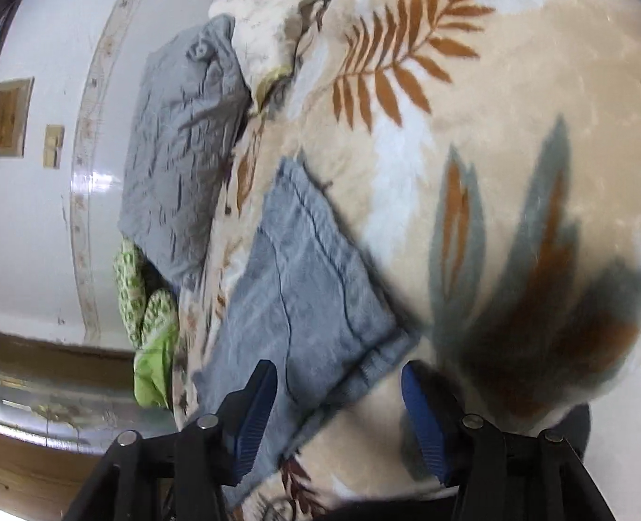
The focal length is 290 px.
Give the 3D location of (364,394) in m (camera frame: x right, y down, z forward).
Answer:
(0.022, 0.067, 0.132)

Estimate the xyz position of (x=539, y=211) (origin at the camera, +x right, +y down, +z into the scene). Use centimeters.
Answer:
(7.2, -1.9, 7.5)

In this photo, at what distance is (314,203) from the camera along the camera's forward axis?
0.614 feet

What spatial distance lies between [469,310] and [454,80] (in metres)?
0.10

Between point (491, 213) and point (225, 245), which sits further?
point (225, 245)

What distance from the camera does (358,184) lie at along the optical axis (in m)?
0.16

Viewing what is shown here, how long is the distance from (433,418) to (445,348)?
0.04 m

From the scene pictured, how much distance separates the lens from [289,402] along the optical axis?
171 millimetres

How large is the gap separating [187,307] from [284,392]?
2.411 ft

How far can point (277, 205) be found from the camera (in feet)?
0.74

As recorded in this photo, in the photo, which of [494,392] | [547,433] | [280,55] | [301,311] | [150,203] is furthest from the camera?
[150,203]

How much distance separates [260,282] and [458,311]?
0.569 ft

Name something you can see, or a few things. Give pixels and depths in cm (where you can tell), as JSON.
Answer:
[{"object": "leg hem", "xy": [302, 297], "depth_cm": 17.5}, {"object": "white wall", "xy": [26, 194]}]

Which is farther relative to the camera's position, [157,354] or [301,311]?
[157,354]

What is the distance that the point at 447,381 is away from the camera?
0.10 meters

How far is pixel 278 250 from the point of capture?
21.8cm

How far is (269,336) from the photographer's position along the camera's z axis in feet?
0.67

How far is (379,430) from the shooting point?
0.12 meters
